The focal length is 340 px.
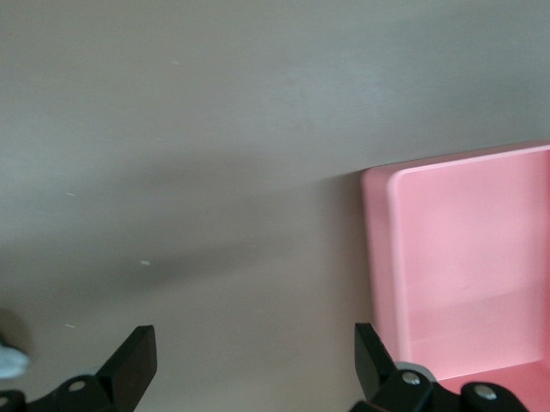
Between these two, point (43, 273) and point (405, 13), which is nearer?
point (405, 13)

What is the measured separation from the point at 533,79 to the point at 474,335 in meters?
0.322

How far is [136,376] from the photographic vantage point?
12.7 centimetres

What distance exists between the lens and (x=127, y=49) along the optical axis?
34.1 cm

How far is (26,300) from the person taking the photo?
0.386 metres

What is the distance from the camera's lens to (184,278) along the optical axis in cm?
39.5

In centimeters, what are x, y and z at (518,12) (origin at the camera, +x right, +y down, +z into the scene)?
(26.4, -21.0, 36.1)

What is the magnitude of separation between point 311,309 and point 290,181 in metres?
0.161

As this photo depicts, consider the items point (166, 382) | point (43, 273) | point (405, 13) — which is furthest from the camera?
point (166, 382)

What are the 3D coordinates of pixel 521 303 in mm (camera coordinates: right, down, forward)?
(323, 128, 433)

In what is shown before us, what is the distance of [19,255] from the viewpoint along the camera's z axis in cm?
37.5

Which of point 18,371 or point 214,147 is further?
point 18,371

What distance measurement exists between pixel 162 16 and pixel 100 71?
3.33 inches

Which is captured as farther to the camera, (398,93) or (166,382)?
(166,382)

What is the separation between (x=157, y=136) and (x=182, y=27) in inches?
4.46

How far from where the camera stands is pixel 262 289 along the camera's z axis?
40.4cm

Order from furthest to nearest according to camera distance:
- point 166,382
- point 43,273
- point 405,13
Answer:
point 166,382
point 43,273
point 405,13

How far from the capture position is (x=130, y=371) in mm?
123

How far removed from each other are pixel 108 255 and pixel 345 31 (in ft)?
1.176

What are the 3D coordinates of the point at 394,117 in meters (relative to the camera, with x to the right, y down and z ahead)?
(0.134, -0.099, 0.374)

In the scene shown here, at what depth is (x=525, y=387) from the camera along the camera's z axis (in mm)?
421

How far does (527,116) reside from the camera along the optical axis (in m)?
0.384

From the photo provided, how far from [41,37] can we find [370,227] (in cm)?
39.4
